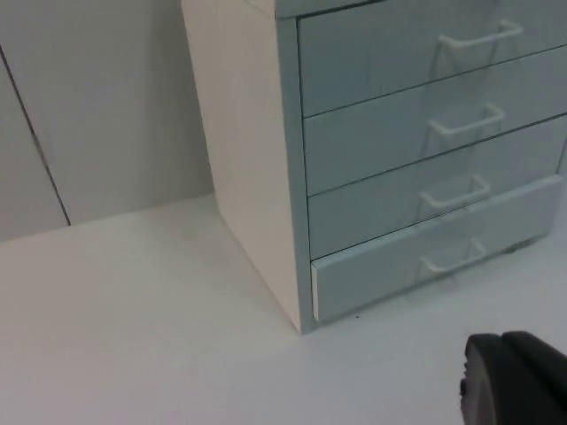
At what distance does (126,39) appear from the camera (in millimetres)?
636

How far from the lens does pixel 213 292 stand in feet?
2.08

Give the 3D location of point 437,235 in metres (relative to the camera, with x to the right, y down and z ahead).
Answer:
(0.156, 0.014, 0.567)

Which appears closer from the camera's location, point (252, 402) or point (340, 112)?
point (340, 112)

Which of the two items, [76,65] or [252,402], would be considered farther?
[76,65]

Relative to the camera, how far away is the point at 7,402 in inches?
20.74

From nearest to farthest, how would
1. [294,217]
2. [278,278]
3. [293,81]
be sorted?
[293,81] < [294,217] < [278,278]

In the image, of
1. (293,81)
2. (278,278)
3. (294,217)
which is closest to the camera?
(293,81)

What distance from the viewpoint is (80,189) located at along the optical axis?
726mm

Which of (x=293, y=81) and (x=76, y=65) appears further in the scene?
(x=76, y=65)

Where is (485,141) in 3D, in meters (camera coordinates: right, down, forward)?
(0.194, -0.079, 0.532)

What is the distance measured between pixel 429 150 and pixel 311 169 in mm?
122

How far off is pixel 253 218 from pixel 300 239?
0.367ft

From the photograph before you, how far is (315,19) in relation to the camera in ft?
1.28

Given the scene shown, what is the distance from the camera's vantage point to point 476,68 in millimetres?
477

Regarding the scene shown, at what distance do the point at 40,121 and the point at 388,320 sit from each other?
469mm

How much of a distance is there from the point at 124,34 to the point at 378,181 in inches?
13.84

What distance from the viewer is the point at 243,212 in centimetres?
63.7

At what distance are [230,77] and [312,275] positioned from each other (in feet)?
0.68

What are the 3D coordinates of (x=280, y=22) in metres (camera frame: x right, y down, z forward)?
(-0.005, -0.141, 0.385)

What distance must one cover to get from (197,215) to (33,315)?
0.798ft

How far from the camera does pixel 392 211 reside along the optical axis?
528 millimetres

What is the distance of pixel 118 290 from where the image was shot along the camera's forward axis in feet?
2.12
